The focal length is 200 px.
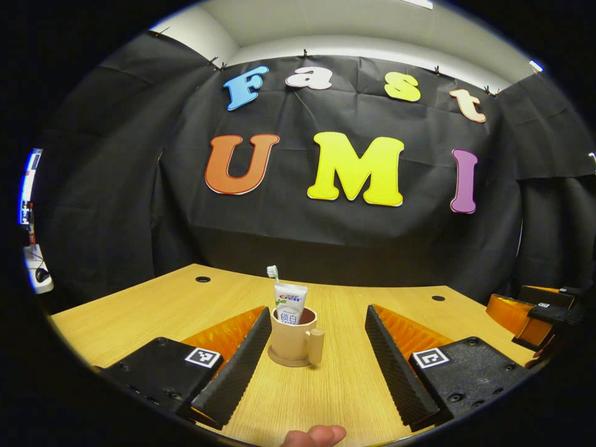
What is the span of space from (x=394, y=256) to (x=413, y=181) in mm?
321

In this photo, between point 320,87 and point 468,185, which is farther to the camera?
point 320,87

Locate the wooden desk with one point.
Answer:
(176,304)

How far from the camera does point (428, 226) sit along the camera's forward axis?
1.980ft

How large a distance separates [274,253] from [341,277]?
0.25 m

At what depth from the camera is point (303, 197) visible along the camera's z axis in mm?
670

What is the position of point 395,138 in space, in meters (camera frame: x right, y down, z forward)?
(0.359, -0.378, 0.629)

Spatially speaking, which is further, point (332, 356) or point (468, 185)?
point (468, 185)

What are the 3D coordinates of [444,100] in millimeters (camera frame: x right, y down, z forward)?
(669, -690, 573)

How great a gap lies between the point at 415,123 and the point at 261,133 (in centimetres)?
63.2

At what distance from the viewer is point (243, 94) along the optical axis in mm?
738

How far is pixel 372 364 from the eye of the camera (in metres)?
0.24

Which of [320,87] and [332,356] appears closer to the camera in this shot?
[332,356]

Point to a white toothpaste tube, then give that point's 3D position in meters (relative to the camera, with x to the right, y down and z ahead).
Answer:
[290, 302], at (-0.013, 0.125, 0.258)

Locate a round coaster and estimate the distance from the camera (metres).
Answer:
(287,362), 0.250 metres

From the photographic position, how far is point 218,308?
402mm

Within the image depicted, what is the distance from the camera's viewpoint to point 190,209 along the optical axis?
2.288 feet

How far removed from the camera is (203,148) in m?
0.72

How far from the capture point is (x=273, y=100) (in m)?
0.71

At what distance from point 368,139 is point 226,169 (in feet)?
1.81

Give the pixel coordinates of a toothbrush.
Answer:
(272, 274)
